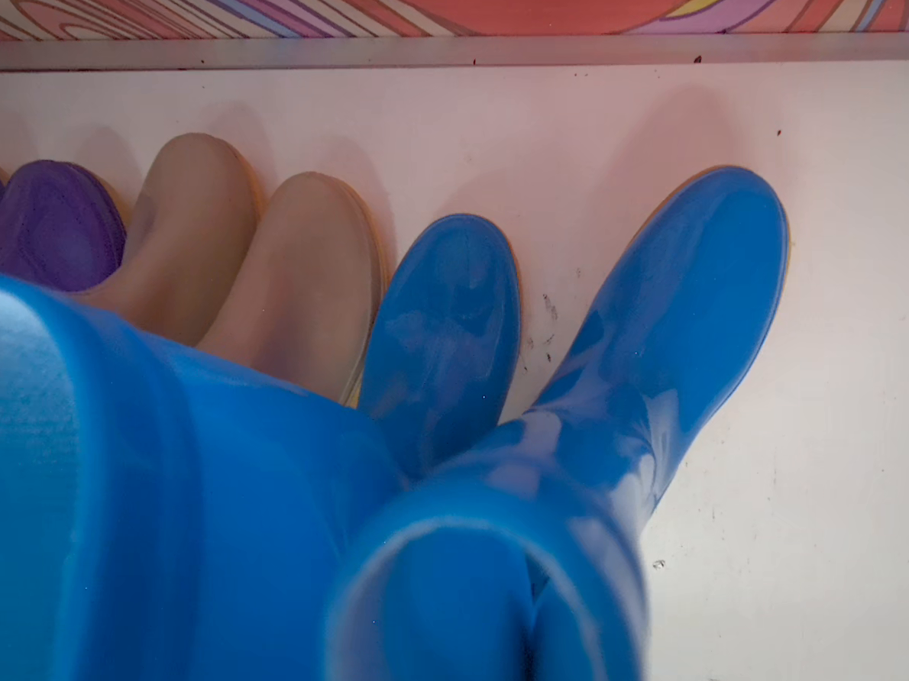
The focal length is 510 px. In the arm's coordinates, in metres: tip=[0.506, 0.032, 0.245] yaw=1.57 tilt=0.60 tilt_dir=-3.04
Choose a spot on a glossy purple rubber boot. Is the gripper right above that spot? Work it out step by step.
Glossy purple rubber boot: at (53, 238)
Where the gripper would land: (557, 489)
Gap right in the picture ~ -0.317 m
Gap up in the picture ~ 0.143 m
Picture right, in the arm's axes = (cos(yaw), sin(yaw)) = (cos(1.57), sin(1.57)) = (0.001, 1.000)
Picture up, in the arm's axes = (-sin(yaw), cos(yaw)) = (-1.000, 0.001)
Move = gap right * picture right + gap up * picture up = -0.317 * (0.001, 1.000) + 0.143 * (-1.000, 0.001) = (-0.143, -0.317) m
Goal = tip + move = (0.506, 0.032) + (-0.143, -0.317) = (0.363, -0.285) m
Distance to move = sqrt((-0.143)**2 + (-0.317)**2) = 0.348 m
Lined up (within 0.02 m)? 0.348 >= 0.02, so no
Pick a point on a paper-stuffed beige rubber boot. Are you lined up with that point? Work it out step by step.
Paper-stuffed beige rubber boot: at (292, 327)
Where the gripper would land: (557, 489)
Gap right in the picture ~ -0.151 m
Gap up in the picture ~ 0.088 m
Picture right, in the arm's axes = (cos(yaw), sin(yaw)) = (cos(1.57), sin(1.57)) = (0.001, 1.000)
Picture up, in the arm's axes = (-sin(yaw), cos(yaw)) = (-1.000, 0.001)
Move = gap right * picture right + gap up * picture up = -0.151 * (0.001, 1.000) + 0.088 * (-1.000, 0.001) = (-0.088, -0.151) m
Goal = tip + move = (0.506, 0.032) + (-0.088, -0.151) = (0.418, -0.119) m
Distance to move = sqrt((-0.088)**2 + (-0.151)**2) = 0.175 m
Lined up (within 0.02 m)? 0.175 >= 0.02, so no
